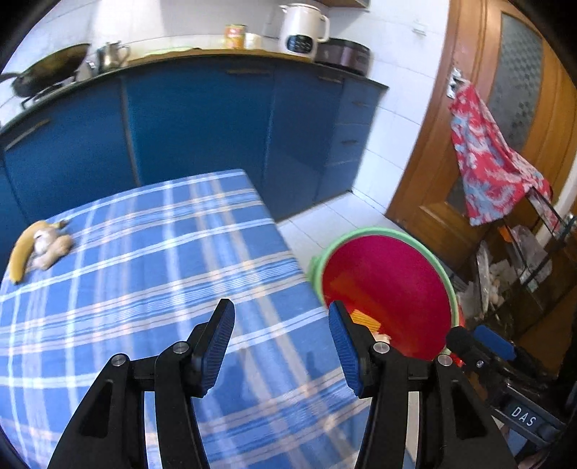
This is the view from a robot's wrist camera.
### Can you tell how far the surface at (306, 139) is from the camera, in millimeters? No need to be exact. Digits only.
865

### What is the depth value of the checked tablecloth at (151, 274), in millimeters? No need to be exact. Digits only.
228

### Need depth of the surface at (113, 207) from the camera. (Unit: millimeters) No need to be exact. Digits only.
298

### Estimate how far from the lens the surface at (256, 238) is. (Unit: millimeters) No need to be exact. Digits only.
289

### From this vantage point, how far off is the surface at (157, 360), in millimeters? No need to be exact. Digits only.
64

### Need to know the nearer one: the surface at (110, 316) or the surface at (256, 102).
surface at (110, 316)

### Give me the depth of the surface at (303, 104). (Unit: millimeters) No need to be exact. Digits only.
726

